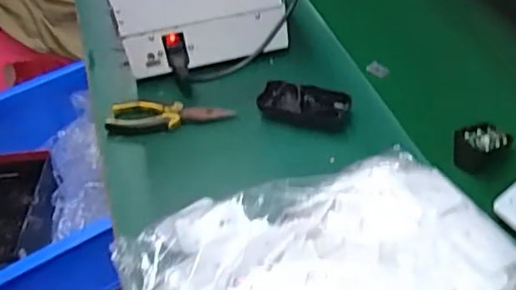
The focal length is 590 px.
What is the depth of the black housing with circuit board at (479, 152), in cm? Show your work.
Edges: (452, 148), (511, 148)
Real span parallel to the image plane ≈ 6.5 cm
Apparent span = 511 − 452 = 59 px
Depth = focal length × real span ÷ apparent span = 590 × 6.5 ÷ 59 = 65.0 cm
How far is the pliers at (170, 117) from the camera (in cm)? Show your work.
Edges: (105, 122), (234, 112)
Real span parallel to the image plane ≈ 15.9 cm
Apparent span = √((234 − 105)² + (122 − 112)²) = 129 px
Depth = focal length × real span ÷ apparent span = 590 × 15.9 ÷ 129 = 72.7 cm
